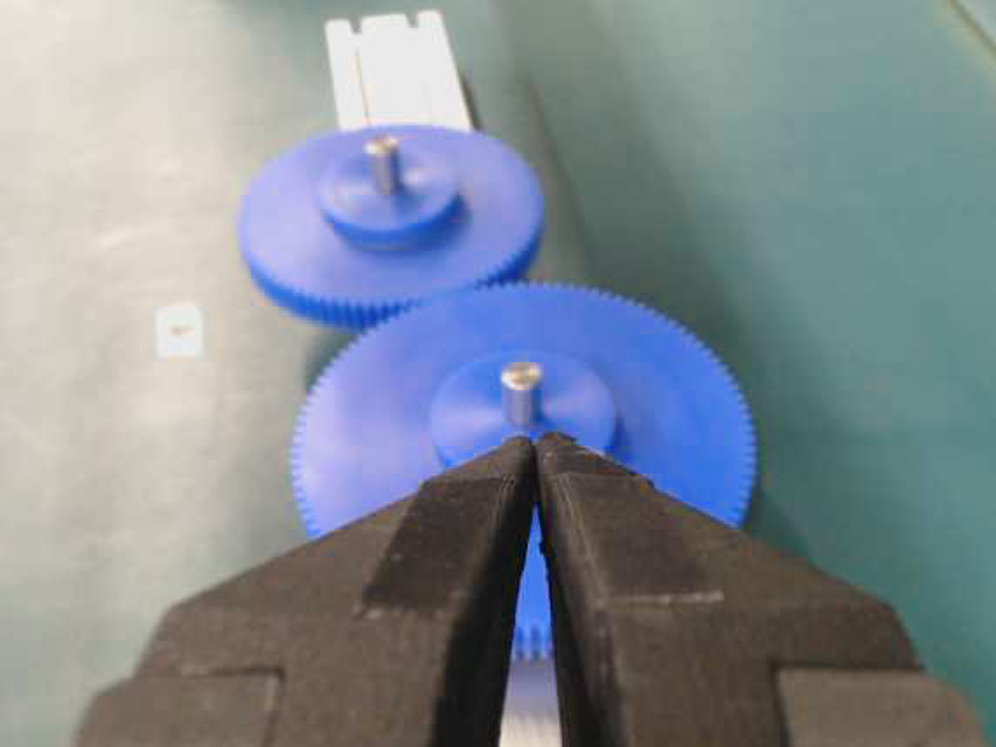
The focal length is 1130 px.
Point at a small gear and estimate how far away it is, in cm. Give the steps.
Pixel: (373, 222)
Edges: (245, 262), (533, 172)
Size in the image = √((533 − 245)² + (262 − 172)²) = 302 px
Real size ≈ 12.0 cm
Distance = focal length × real size / size in the image = 1130 × 12.0 / 302 = 44.9 cm
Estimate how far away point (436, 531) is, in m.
0.11
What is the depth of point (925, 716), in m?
0.07
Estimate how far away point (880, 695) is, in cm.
7.6
